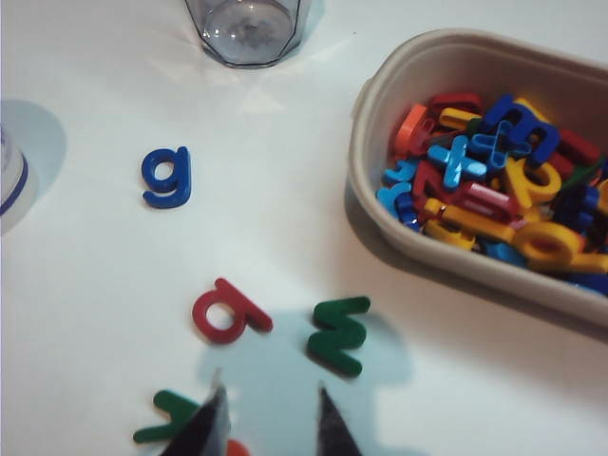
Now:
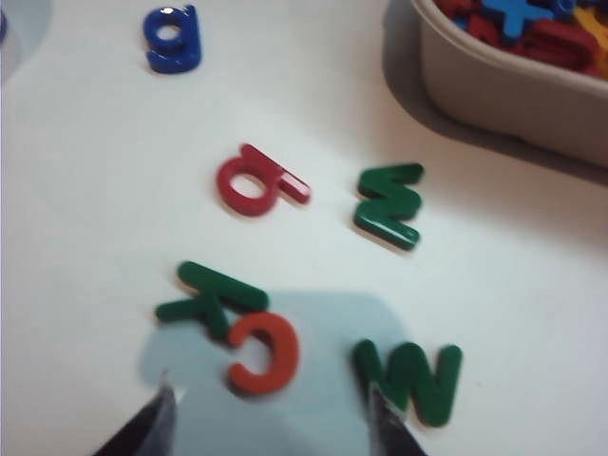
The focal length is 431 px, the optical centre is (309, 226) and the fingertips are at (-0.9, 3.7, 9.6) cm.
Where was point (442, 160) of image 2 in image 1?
[387, 288]
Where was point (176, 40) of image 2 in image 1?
[169, 179]
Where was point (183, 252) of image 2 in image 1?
[161, 380]
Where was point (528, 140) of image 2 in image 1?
[460, 274]
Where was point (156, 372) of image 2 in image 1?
out of view
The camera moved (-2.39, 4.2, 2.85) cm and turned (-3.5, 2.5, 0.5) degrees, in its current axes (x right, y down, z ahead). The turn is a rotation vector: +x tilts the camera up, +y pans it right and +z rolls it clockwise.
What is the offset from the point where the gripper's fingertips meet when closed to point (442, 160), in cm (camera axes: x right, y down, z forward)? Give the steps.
Match in image 1: (387, 288)
Lens distortion: small
Without the rotation = (387, 288) rotated by (3.5, -2.5, -0.5) degrees = (368, 260)
Parallax in y = 260 - 160 = 100 px
Pixels from centre = 260 - 226 = 34 px
Depth = (focal length * move down - pixels from centre * move ahead) / parallax = (431 * 4.2 - 34 * 2.85) / 100 = (1810.2 - 96.9) / 100 = 1713.3 / 100 = 17.1 cm
Right of the camera = (x - centre x) * depth / focal length = (442 - 309) * 17.1 / 431 = 5.3 cm
Down from the camera = (y - centre y) * depth / focal length = (160 - 226) * 17.1 / 431 = -2.6 cm
Offset = (right, down, depth) - fingertips = (5.3, -2.6, 17.1) - (-0.9, 3.7, 9.6) = (6.2, -6.3, 7.5) cm
Would closing now pinch that exact spot? no
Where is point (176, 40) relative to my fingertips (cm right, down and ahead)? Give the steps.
Match in image 1: (169, 179)
Lens distortion: small
Without the rotation = (169, 179) rotated by (3.5, -2.5, -0.5) degrees = (146, 153)
Parallax in y = 153 - 40 = 113 px
Pixels from centre = 153 - 226 = -73 px
Depth = (focal length * move down - pixels from centre * move ahead) / parallax = (431 * 4.2 - (-73) * 2.85) / 113 = (1810.2 - (-208.05)) / 113 = 2018.25 / 113 = 17.9 cm
Right of the camera = (x - centre x) * depth / focal length = (176 - 309) * 17.9 / 431 = -5.5 cm
Down from the camera = (y - centre y) * depth / focal length = (40 - 226) * 17.9 / 431 = -7.7 cm
Offset = (right, down, depth) - fingertips = (-5.5, -7.7, 17.9) - (-0.9, 3.7, 9.6) = (-4.6, -11.4, 8.3) cm
Would closing now pinch that exact spot? no
